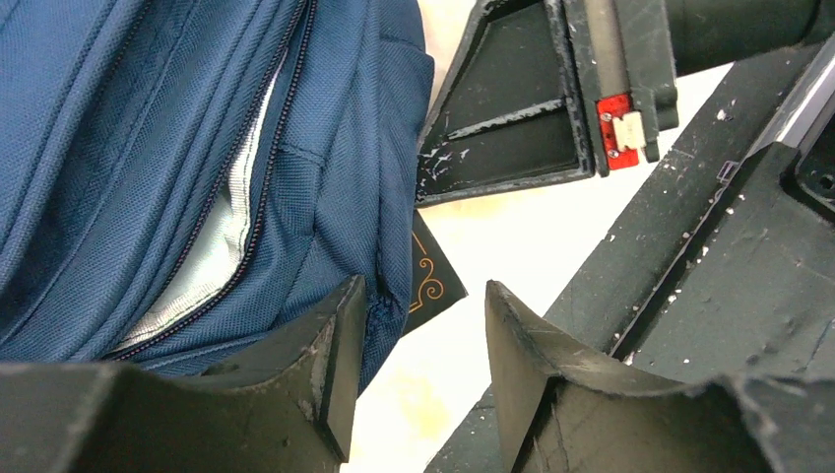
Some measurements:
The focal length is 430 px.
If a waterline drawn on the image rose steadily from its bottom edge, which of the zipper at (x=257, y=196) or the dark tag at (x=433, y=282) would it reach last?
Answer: The zipper.
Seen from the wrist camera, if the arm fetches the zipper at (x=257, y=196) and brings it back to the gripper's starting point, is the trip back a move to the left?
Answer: No.
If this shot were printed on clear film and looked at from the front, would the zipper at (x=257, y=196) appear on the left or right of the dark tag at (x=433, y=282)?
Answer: Left.
